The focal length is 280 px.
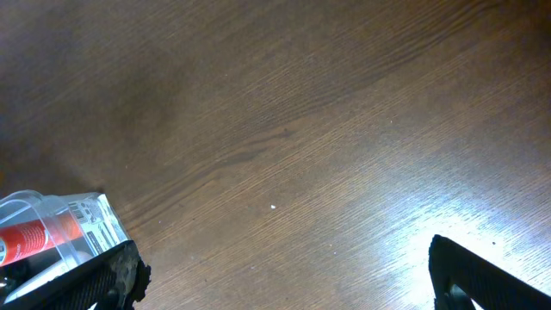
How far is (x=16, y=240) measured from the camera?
206 millimetres

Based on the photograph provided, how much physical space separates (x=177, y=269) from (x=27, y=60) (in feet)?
0.998

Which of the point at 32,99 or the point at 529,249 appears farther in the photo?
the point at 32,99

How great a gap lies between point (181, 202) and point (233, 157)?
0.263ft

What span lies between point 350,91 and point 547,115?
219 mm

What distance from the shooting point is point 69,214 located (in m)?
0.251

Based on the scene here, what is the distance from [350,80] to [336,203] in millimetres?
140

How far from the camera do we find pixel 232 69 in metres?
0.320

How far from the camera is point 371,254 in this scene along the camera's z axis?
0.313 metres

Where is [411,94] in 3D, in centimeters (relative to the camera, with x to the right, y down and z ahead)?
(15.6, -6.7, 31.3)

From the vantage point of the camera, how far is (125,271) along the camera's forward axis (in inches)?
3.14

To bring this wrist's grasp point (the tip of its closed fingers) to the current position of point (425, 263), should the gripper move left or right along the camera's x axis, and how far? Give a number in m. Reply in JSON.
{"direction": "right", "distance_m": 0.049}

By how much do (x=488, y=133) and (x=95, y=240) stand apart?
0.428 metres

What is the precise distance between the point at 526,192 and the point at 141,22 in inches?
18.81

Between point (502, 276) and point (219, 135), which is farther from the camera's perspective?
point (219, 135)

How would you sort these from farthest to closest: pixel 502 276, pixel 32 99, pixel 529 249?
pixel 32 99, pixel 529 249, pixel 502 276

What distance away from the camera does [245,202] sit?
1.044 feet

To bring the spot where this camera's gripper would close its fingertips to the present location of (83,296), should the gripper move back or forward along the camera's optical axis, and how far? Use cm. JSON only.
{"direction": "back", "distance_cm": 3.0}

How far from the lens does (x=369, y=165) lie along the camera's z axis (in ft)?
1.029

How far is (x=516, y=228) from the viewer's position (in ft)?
1.008

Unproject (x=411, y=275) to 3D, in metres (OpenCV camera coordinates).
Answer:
(0.156, 0.136, 0.311)

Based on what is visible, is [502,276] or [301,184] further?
[301,184]

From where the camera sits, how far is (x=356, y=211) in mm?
314

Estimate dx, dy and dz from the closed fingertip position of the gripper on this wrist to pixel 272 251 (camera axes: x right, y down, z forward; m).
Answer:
(0.000, 0.076, 0.222)

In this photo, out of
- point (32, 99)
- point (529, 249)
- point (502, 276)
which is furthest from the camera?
point (32, 99)

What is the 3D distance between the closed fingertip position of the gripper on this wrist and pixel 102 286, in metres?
0.050

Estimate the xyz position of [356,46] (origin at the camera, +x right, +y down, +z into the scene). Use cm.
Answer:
(9.5, -12.2, 31.5)
